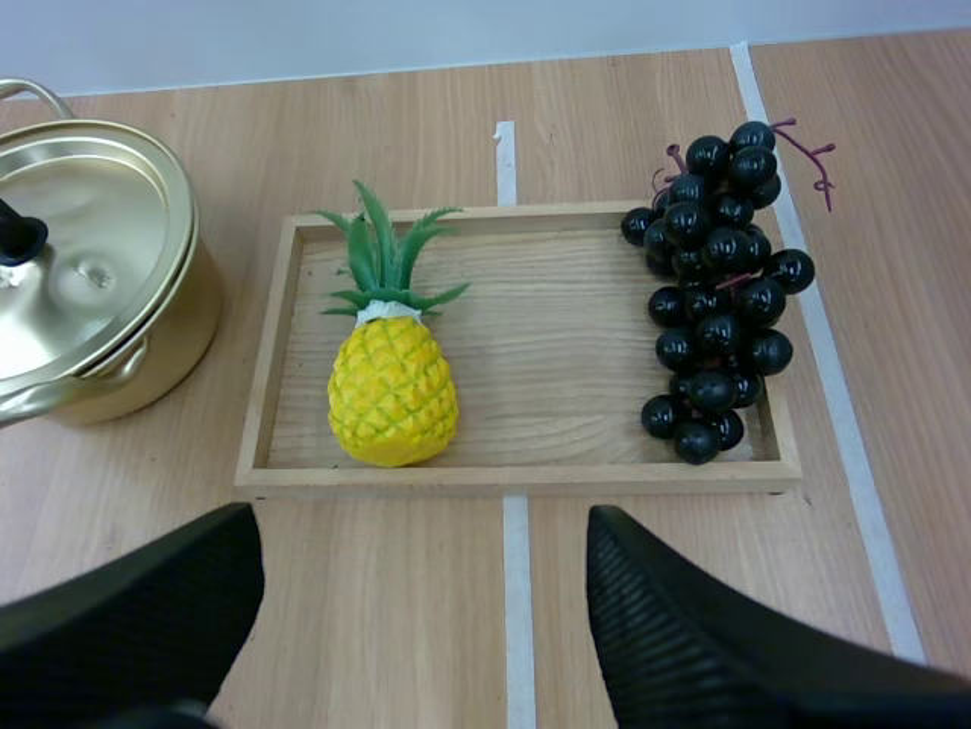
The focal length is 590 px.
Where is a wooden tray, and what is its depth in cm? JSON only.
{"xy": [548, 340], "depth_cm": 31.6}
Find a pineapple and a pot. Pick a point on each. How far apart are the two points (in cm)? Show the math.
Pineapple: at (392, 388), depth ≈ 24.8 cm
Pot: at (109, 284), depth ≈ 27.6 cm
Offset across the image ≈ 14.6 cm
Depth offset = 27.6 − 24.8 = 2.8 cm
Distance = √(offset across the image² + depth offset²) = √(14.6² + 2.8²) = 14.9 cm
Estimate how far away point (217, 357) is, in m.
0.338
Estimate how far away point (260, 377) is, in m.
0.303
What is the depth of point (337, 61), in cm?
41.9
